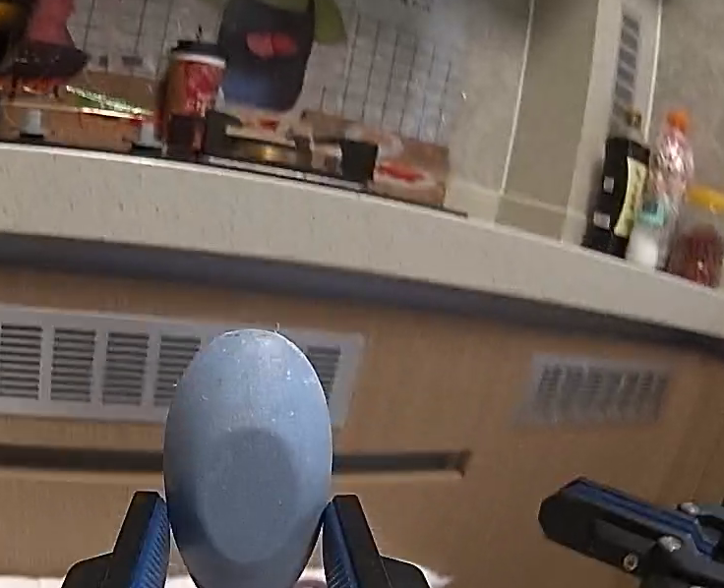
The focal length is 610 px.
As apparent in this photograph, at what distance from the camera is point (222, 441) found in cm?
10.6

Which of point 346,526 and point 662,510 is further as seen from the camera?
point 662,510

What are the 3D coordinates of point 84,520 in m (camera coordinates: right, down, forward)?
(-0.212, 0.176, 0.411)

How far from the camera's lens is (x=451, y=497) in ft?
1.895

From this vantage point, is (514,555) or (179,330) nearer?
(179,330)

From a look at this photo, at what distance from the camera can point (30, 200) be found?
1.046 feet

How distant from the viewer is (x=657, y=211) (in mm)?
949

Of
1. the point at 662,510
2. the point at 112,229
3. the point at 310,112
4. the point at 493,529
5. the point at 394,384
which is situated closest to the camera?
the point at 662,510

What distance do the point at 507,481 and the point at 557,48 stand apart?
86.1 centimetres

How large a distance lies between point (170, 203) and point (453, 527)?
43.7 centimetres

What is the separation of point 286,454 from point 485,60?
116.2cm

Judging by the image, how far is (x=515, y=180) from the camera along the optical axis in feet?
3.902

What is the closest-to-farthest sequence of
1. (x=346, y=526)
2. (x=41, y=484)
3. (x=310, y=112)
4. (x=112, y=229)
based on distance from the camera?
1. (x=346, y=526)
2. (x=112, y=229)
3. (x=41, y=484)
4. (x=310, y=112)

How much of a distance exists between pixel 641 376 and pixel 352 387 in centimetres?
40.0

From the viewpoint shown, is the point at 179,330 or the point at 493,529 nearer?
the point at 179,330

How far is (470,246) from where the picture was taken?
474mm

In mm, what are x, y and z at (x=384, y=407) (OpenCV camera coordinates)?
(20, 95, 508)

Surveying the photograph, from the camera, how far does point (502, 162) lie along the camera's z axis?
1.205 metres

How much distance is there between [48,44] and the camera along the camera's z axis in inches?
30.46

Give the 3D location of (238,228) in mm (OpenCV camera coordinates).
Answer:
(-79, -43, 386)

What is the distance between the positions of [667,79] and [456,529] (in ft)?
3.195

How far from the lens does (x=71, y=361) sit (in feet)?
1.237

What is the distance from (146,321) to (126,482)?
13.3 centimetres
